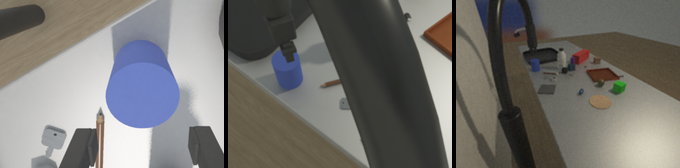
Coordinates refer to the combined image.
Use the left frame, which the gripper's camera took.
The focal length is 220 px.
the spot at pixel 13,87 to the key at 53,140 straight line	8.0 cm.
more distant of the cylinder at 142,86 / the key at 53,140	The key.
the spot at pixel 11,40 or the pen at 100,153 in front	The pen at 100,153.
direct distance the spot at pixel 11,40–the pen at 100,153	92.7 cm.
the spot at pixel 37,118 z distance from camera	28.1 cm.
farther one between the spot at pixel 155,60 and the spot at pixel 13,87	The spot at pixel 13,87.
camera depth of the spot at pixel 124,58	18.5 cm.
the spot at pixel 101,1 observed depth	92.8 cm.
